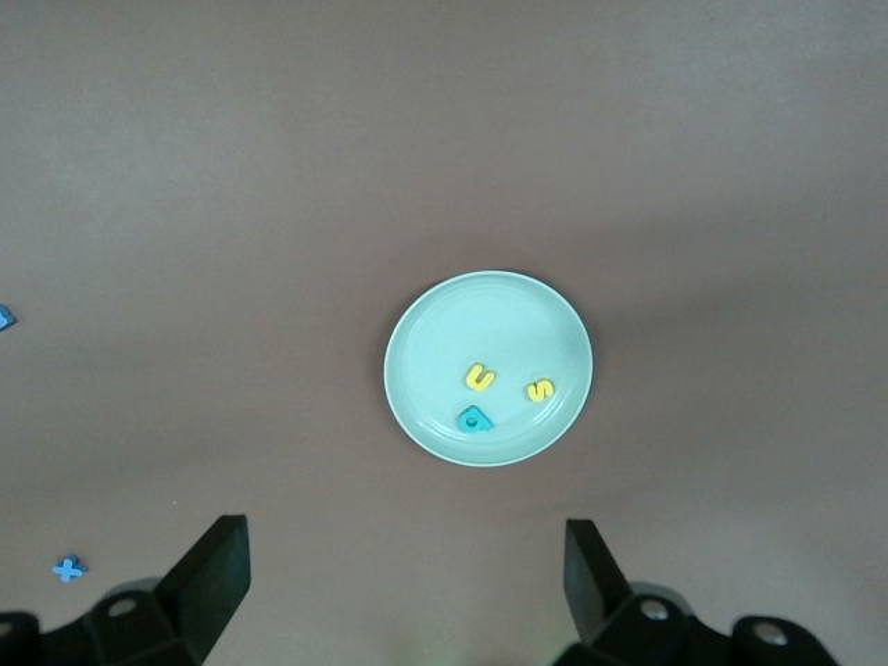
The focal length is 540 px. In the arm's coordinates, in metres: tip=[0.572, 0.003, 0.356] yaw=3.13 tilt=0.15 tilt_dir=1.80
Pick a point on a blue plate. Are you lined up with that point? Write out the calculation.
Blue plate: pixel (504, 322)
Where the gripper would land: (418, 302)
Gap right in the image ~ 0.081 m
Gap up in the image ~ -0.024 m
Image right, in the arm's axes = (cos(yaw), sin(yaw)) = (cos(3.13), sin(3.13)) = (-1.000, 0.012)
Image up, in the arm's axes = (-sin(yaw), cos(yaw)) = (-0.012, -1.000)
Move = gap right * image right + gap up * image up = 0.081 * (-1.000, 0.012) + (-0.024) * (-0.012, -1.000) = (-0.081, 0.025) m
New position = tip + move = (0.572, 0.003) + (-0.081, 0.025) = (0.491, 0.028) m
Length of the move = sqrt((-0.081)**2 + 0.025**2) = 0.085 m
Lined up (within 0.02 m)? 0.085 >= 0.02, so no
